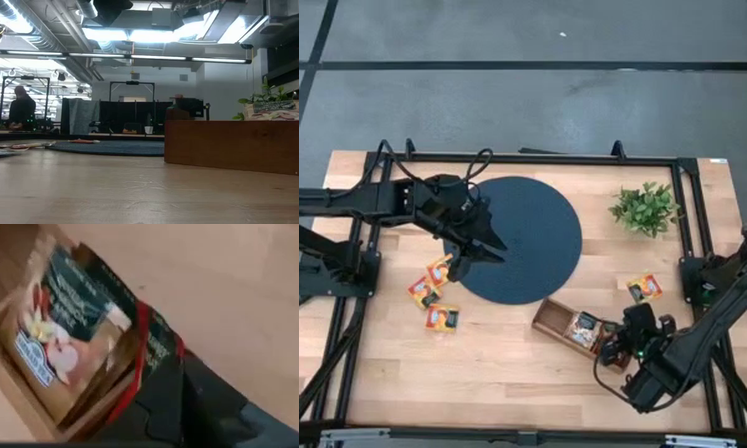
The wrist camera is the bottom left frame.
1. How far does the camera sit from the green-and-white tea packet at <62, 326>? Use a full sentence.
The range from the camera to the green-and-white tea packet at <62, 326> is 0.163 meters.
2. Tell me whether the surface at <291, 286> is closer to the camera than the surface at <190, 400>. Yes or no?
no
3. Who is nearer to the camera, the surface at <104, 318> or the surface at <170, 229>? Use a full sentence.
In the depth comparison of the surface at <104, 318> and the surface at <170, 229>, the closer one is the surface at <104, 318>.
4. Tell me how far into the scene the surface at <21, 329> sits, measured from the camera. Use a full sentence.
The range from the camera to the surface at <21, 329> is 0.180 meters.
5. Guess how far the surface at <245, 353> is from the lens. Tell me briefly.
The surface at <245, 353> is at a depth of 0.207 meters.
6. How far away from the viewer does the surface at <173, 276> sit? Tell me briefly.
The surface at <173, 276> is at a depth of 0.222 meters.
7. Please give distance of the green-and-white tea packet at <62, 326> from the surface at <173, 276>. Use a full sentence.
Measured in 3D, the distance from the green-and-white tea packet at <62, 326> to the surface at <173, 276> is 0.089 meters.
